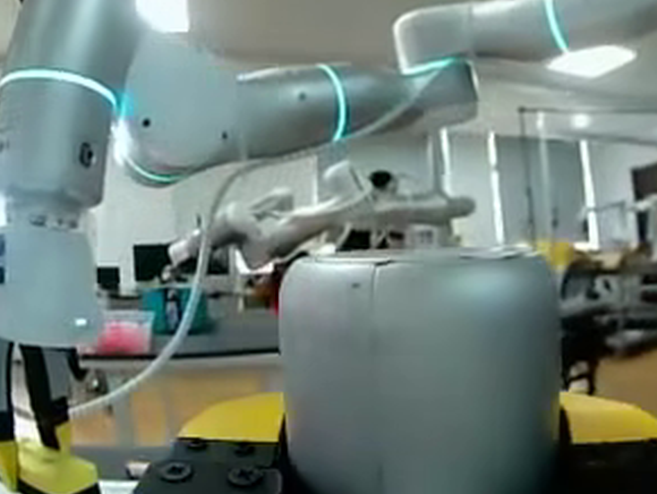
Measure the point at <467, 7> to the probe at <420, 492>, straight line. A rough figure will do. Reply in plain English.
The real-world distance between the point at <467, 7> and the probe at <420, 492> is approximately 0.6 meters.
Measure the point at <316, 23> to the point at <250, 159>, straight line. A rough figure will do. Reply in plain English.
The real-world distance between the point at <316, 23> and the point at <250, 159> is approximately 3.1 meters.
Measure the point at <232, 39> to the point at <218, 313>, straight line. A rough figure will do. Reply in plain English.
The real-world distance between the point at <232, 39> and the point at <218, 313> is approximately 2.2 meters.
